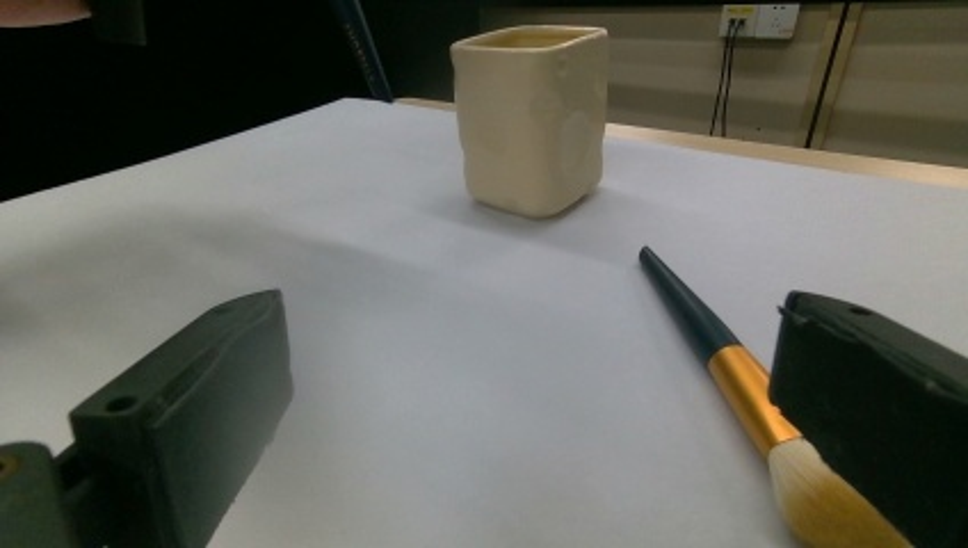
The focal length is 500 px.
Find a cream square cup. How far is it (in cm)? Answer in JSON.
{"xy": [528, 69], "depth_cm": 27.7}
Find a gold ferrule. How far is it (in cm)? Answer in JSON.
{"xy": [740, 377], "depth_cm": 18.5}
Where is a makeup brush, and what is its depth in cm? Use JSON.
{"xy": [832, 519], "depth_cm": 13.8}
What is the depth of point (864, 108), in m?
1.20
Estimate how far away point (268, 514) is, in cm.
17.0
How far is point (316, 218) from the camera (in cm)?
36.9
